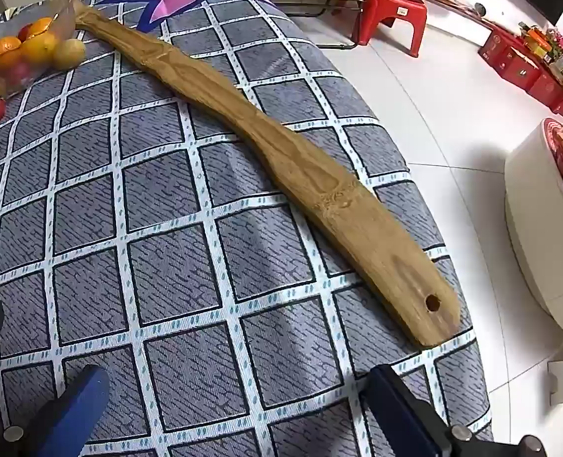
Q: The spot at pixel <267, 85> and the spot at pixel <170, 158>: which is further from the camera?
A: the spot at pixel <267, 85>
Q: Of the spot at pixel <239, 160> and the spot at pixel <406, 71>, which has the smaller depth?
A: the spot at pixel <239, 160>
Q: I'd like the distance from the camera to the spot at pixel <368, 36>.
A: 131.1 cm
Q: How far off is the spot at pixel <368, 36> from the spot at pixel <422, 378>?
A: 166.0 cm
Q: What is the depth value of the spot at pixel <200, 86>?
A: 15.6 cm
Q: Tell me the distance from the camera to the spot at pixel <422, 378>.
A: 11.1 cm
